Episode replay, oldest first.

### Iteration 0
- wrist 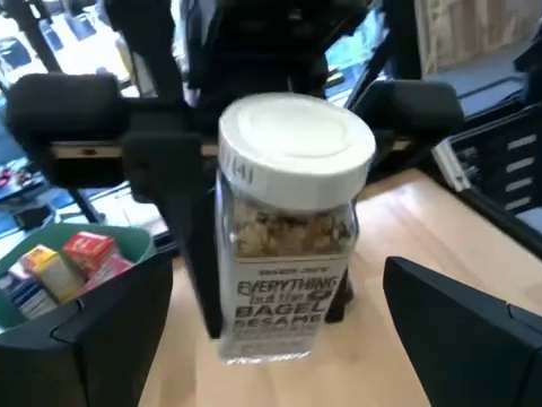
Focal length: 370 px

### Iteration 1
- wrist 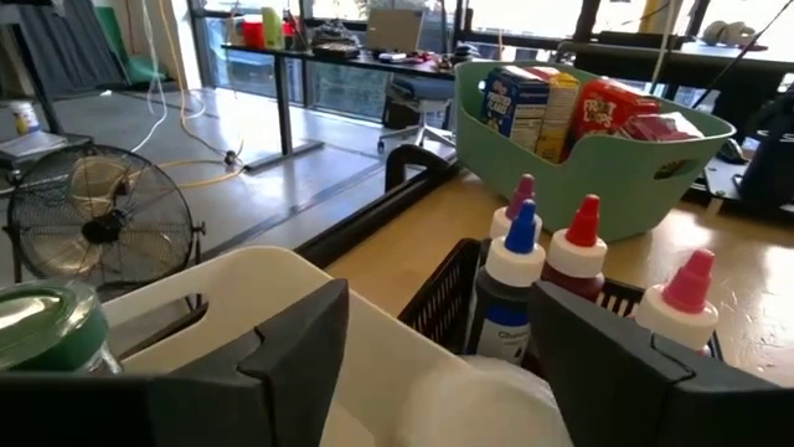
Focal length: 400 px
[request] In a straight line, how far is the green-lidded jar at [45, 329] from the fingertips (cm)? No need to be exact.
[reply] 12 centimeters, roughly.
